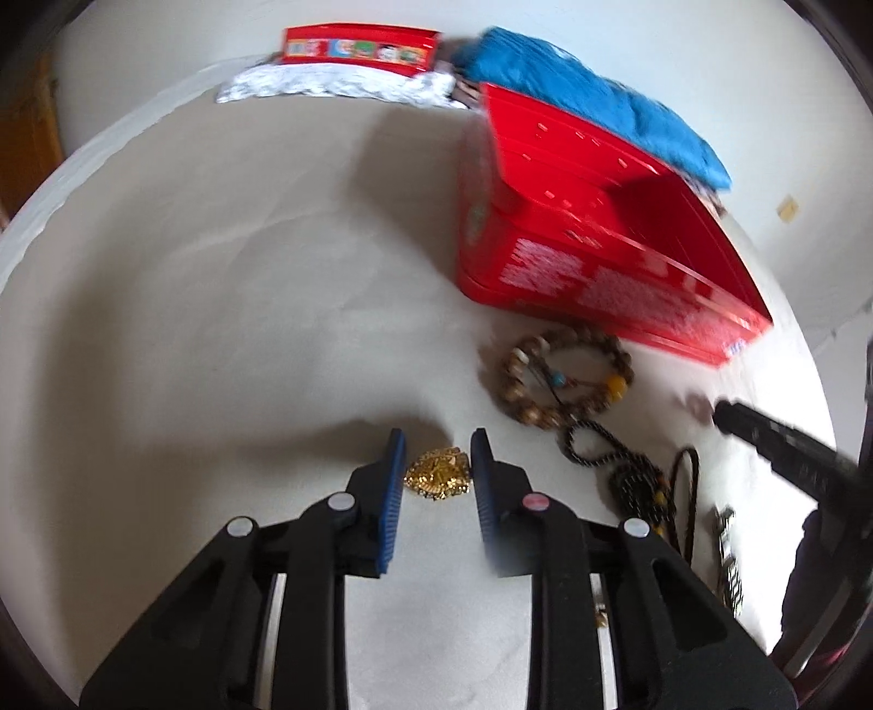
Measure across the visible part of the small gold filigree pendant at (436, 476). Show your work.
Physical size ≈ 2.0 cm
Opposite edges: (433, 449), (440, 500)
Size in the image = √((440 - 433)² + (500 - 449)²) = 51 px
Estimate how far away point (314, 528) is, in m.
0.06
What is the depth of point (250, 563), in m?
0.05
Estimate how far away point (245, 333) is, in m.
0.14
